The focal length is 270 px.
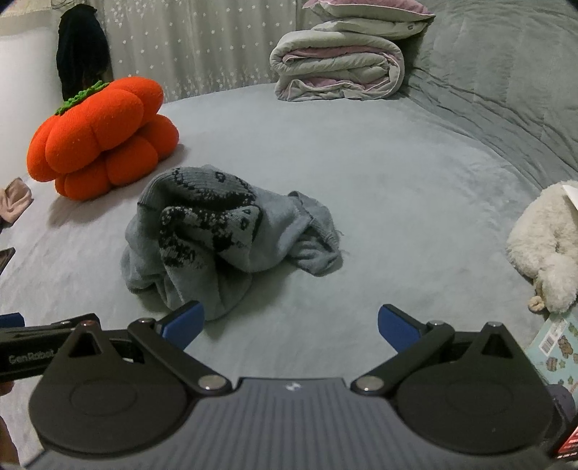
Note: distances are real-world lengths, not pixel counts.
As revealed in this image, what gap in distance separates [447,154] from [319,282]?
411 millimetres

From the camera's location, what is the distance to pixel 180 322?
0.101 m

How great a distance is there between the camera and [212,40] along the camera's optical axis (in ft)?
5.712

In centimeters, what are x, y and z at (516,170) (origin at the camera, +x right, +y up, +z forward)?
(45.6, 13.7, 38.7)

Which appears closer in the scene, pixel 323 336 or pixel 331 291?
pixel 323 336

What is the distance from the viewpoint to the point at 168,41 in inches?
65.37

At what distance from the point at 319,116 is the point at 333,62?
0.967 feet

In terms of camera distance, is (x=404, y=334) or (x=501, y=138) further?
(x=501, y=138)

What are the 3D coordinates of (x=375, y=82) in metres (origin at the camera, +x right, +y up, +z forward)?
(0.312, 0.574, 0.830)

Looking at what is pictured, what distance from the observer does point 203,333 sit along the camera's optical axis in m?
0.236

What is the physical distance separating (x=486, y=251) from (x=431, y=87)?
2.409 ft

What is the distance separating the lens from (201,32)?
1.672 metres

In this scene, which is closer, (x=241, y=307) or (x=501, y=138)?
(x=241, y=307)

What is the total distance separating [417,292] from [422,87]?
85.6 cm

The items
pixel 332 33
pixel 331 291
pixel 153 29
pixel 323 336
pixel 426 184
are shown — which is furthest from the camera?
pixel 153 29

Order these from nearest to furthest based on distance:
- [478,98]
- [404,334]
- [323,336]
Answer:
[404,334] < [323,336] < [478,98]

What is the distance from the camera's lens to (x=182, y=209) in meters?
0.197

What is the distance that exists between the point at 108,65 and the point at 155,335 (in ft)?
9.218

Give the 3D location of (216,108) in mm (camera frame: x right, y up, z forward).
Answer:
(-292, 513, 941)

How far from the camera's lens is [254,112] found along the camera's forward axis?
813mm

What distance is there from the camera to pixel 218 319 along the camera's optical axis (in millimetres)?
247

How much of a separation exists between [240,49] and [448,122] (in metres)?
1.976

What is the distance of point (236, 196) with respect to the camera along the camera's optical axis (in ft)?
0.828
